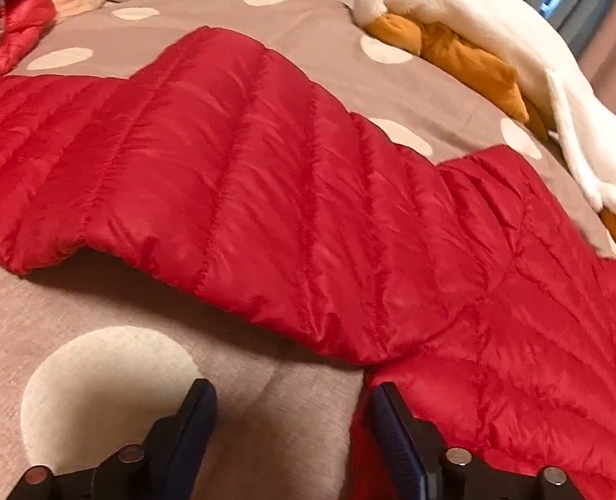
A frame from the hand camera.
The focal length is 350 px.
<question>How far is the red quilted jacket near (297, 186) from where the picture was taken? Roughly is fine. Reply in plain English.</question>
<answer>13 centimeters from the camera.</answer>
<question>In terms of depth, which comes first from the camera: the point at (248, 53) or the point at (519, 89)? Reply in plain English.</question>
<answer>Closer: the point at (248, 53)</answer>
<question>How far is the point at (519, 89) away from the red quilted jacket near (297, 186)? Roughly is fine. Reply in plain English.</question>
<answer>Just about 46 centimeters.</answer>
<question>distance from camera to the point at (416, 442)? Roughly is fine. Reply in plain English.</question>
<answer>About 7 centimeters from the camera.</answer>
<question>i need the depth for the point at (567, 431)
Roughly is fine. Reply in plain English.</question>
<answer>Maybe 12 centimeters.</answer>
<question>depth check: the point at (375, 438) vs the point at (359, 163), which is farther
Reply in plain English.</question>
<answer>The point at (359, 163), it's more distant.</answer>
